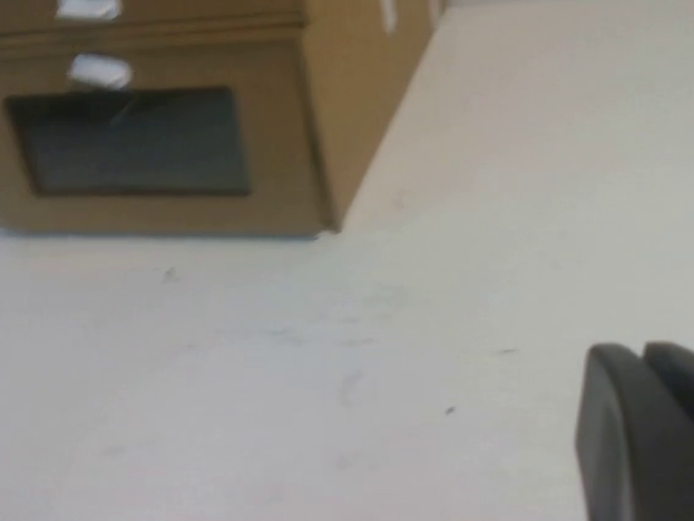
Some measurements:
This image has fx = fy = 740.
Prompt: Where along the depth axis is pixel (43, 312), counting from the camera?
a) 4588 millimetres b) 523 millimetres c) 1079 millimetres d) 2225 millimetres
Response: b

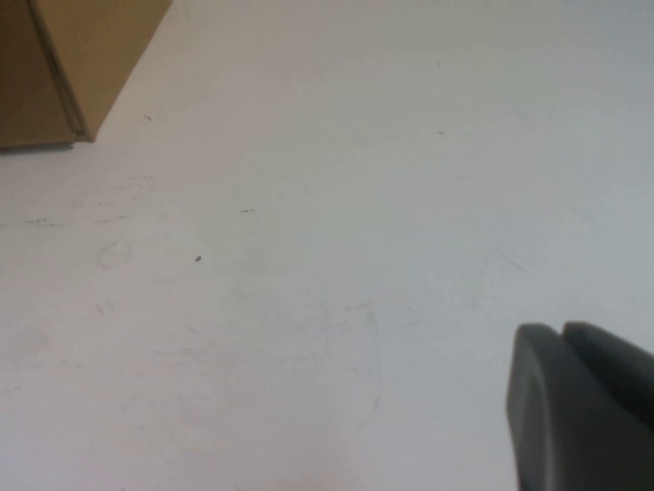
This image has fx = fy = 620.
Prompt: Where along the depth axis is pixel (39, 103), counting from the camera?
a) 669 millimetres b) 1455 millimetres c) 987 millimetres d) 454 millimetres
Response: d

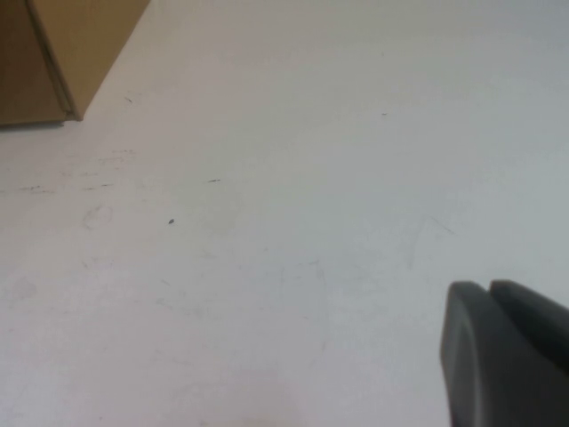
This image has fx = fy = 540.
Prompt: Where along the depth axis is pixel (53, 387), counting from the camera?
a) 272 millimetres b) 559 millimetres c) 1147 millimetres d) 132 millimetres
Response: a

